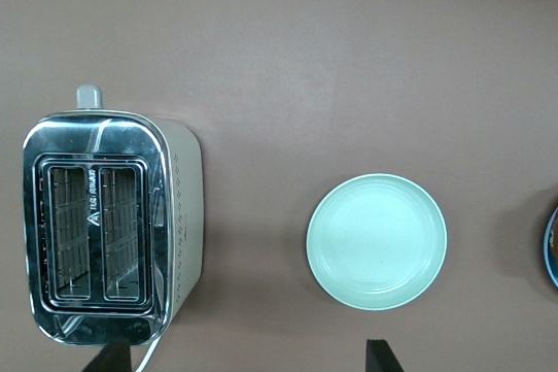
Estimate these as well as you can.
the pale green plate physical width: 20cm.
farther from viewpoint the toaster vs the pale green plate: The pale green plate.
